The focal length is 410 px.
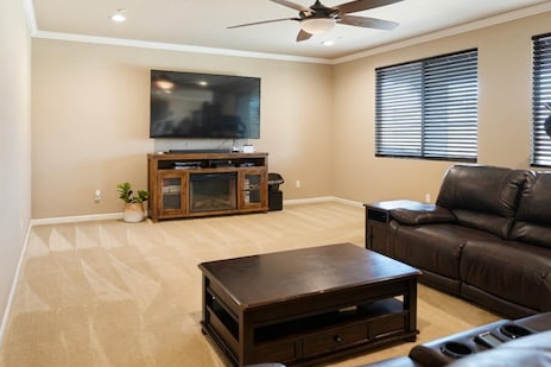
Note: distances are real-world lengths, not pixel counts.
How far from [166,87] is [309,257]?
13.8ft

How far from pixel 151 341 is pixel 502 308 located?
229 cm

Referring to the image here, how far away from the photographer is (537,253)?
279cm

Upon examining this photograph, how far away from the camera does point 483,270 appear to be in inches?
115

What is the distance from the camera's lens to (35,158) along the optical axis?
535cm

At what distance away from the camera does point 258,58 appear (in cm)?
687

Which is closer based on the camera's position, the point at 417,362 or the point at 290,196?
the point at 417,362

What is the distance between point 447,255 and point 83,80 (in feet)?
16.7

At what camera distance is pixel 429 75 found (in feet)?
19.2

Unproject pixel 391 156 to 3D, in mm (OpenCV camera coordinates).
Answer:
(1832, -445, 6529)

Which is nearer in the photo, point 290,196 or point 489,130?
point 489,130

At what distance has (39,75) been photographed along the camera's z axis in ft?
17.3

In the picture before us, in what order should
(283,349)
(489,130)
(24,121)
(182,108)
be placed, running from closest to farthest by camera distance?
(283,349) < (24,121) < (489,130) < (182,108)

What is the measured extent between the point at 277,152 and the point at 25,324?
200 inches

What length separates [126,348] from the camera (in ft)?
7.90

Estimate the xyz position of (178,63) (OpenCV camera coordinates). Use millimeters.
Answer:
(-1529, -1893, 6237)

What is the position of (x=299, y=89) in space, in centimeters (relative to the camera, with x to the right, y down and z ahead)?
(44, -171, 731)

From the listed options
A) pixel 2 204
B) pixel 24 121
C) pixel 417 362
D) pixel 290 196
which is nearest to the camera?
pixel 417 362

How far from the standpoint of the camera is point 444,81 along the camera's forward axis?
5.65m

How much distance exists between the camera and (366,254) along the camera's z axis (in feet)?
9.39

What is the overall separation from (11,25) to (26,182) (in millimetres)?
2133

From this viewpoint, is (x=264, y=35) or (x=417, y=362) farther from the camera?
(x=264, y=35)

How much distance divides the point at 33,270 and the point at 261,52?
4.78 meters
